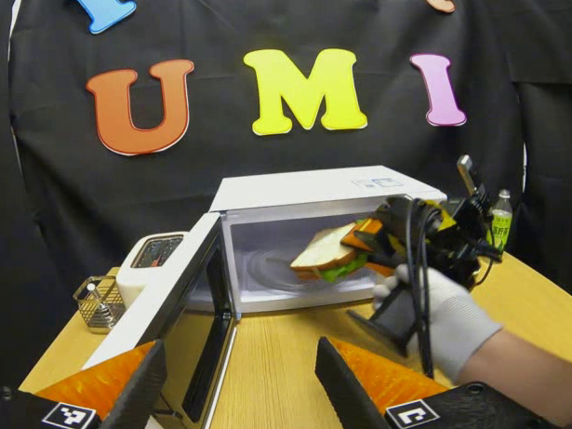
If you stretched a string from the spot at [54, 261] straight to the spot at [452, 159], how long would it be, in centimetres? about 131.9 centimetres
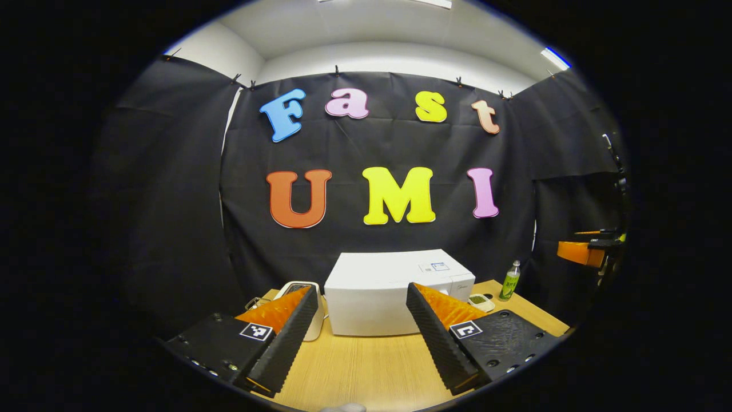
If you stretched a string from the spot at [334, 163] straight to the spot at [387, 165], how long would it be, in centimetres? about 23.4 centimetres
